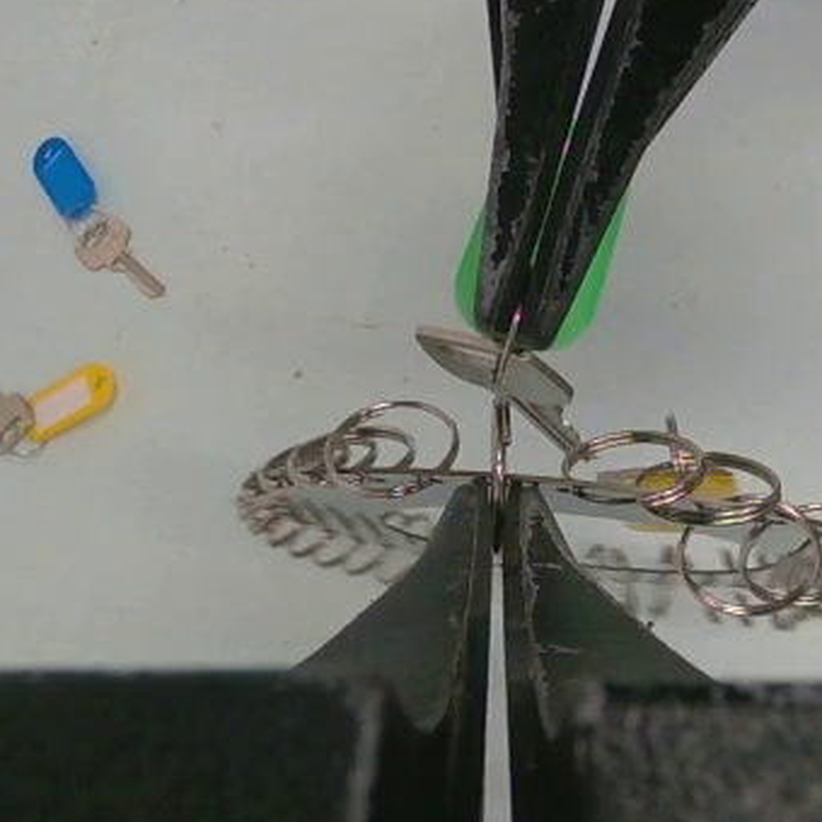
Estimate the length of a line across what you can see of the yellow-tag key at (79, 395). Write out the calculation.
Actual size ≈ 4.1 cm
Edge pixels: (35, 420), (116, 376)
Apparent size = √((116 − 35)² + (420 − 376)²) = 92 px
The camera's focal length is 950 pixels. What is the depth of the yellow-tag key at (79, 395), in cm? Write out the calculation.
Distance from the camera = focal length × actual size / apparent size = 950 × 4.1 / 92 = 42.3 cm
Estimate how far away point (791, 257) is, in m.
0.379
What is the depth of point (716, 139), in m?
0.399
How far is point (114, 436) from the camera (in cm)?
40.2
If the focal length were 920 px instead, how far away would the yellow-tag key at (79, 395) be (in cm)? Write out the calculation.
Distance from the camera = focal length × actual size / apparent size = 920 × 4.1 / 92 = 41.0 cm
